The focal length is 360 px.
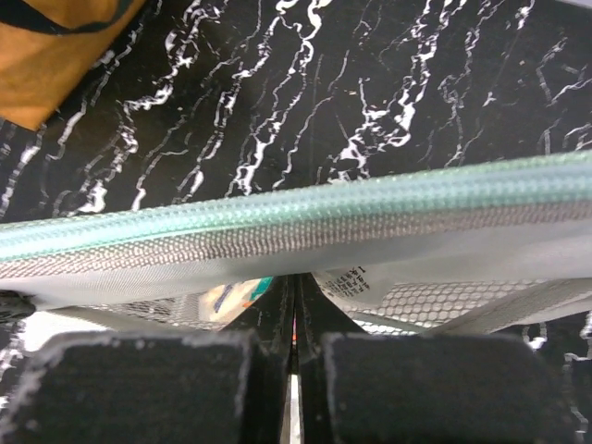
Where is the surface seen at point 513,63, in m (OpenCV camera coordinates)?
(0.222, -0.169, 0.371)

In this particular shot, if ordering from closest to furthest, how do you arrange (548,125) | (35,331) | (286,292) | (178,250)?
1. (178,250)
2. (286,292)
3. (548,125)
4. (35,331)

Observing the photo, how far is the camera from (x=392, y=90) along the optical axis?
390 mm

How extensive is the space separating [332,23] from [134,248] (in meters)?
0.43

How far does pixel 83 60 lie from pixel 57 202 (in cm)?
17.6

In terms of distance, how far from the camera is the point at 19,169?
46.0 cm

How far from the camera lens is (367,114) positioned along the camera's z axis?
0.39 metres

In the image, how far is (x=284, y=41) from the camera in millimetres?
425

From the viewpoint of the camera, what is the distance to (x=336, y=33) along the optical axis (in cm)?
41.5

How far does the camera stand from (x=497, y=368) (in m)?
0.03

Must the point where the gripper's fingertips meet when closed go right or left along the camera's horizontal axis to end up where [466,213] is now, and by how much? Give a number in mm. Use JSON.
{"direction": "right", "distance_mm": 29}

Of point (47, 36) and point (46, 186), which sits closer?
point (47, 36)

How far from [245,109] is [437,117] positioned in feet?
0.69

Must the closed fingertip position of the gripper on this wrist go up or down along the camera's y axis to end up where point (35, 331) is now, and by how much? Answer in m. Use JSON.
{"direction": "down", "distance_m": 0.102}

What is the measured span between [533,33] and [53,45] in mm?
513

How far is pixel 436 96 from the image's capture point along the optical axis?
0.38 metres

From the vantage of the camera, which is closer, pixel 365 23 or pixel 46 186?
pixel 365 23

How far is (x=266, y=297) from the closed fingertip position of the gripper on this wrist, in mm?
46

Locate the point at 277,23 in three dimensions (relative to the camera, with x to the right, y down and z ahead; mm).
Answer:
(-27, -243, 432)

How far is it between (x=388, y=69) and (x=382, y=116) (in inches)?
2.18

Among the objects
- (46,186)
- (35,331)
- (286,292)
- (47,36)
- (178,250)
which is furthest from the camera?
(46,186)

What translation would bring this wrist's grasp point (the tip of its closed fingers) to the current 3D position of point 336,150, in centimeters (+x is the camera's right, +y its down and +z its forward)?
(4.1, -10.0, 23.9)

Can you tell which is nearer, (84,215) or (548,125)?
(548,125)

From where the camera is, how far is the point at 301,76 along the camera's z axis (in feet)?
1.35

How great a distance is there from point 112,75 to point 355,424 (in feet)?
1.75

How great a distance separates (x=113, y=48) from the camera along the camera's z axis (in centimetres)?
46.9

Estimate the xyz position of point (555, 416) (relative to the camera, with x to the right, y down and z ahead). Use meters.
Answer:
(0.021, 0.016, 0.030)
